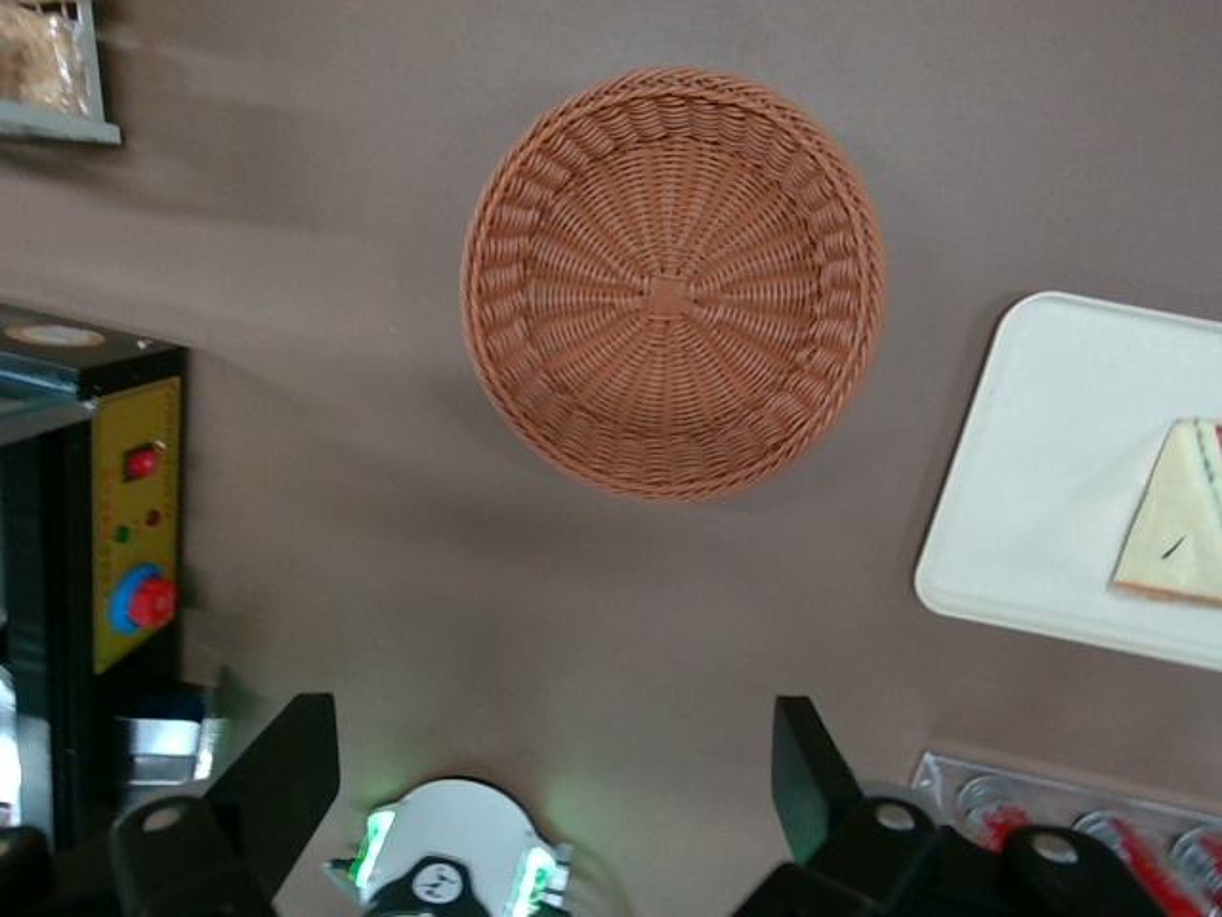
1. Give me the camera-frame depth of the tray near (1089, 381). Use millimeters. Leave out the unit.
556
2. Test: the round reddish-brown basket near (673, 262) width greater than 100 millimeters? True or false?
True
